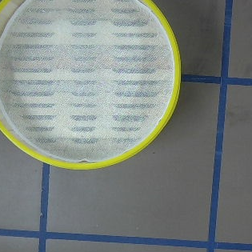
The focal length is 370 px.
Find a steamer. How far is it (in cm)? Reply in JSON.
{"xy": [77, 165], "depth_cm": 42.7}
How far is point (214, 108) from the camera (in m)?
0.528
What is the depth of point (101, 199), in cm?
53.4
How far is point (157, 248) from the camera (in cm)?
54.0
